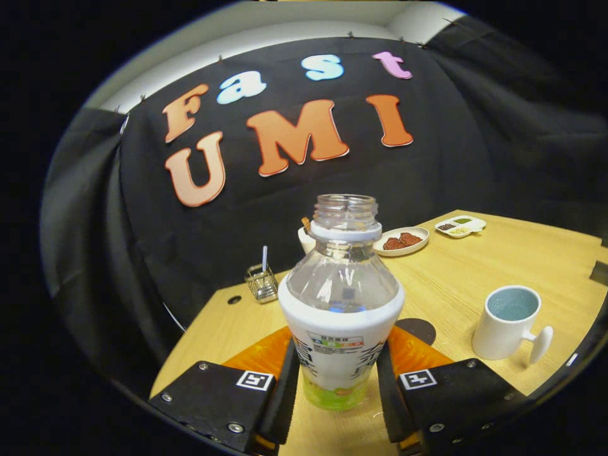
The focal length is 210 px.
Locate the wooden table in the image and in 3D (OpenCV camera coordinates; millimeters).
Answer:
(467, 279), at (342, 126, 328)

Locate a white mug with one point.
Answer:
(507, 322)

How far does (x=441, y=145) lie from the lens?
77.3 centimetres

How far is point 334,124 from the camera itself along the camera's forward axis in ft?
2.397

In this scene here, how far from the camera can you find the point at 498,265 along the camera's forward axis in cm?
31.0

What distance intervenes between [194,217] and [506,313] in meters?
0.983

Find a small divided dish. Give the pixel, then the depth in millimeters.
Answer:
(460, 226), 574 millimeters

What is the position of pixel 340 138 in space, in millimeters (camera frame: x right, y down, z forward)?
(130, -408, 742)

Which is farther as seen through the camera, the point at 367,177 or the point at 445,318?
the point at 367,177

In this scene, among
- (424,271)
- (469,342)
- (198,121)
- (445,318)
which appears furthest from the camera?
(198,121)

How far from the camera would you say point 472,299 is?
26.9cm

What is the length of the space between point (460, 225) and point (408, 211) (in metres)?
0.257

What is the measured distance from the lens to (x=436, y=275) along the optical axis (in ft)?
1.284

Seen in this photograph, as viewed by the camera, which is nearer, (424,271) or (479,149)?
(424,271)

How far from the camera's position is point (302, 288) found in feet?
0.280

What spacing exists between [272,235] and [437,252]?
0.577 metres

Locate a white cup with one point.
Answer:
(305, 239)

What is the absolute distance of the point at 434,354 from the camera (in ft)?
0.244

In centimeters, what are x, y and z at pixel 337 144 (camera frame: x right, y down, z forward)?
(12.0, -37.5, 74.5)

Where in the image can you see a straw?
(265, 260)

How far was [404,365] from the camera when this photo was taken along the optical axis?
71 millimetres

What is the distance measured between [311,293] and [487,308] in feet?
0.794

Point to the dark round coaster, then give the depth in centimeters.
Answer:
(417,330), 26.1 centimeters
